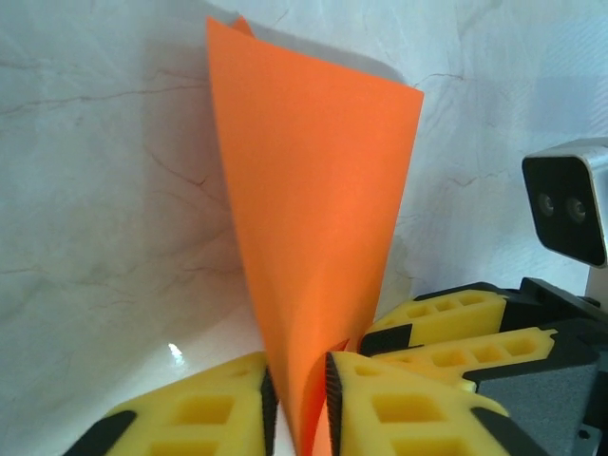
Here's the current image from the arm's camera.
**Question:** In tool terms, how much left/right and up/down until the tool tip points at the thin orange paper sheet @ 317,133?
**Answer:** Approximately 0.5 cm right and 4.9 cm up.

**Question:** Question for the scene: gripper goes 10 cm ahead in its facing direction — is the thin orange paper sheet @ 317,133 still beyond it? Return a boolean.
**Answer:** False

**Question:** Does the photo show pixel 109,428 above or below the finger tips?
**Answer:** Pixel 109,428 appears below the finger tips in the photo.

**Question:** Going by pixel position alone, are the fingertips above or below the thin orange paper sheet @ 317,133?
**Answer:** In the shot, the fingertips are below the thin orange paper sheet @ 317,133.

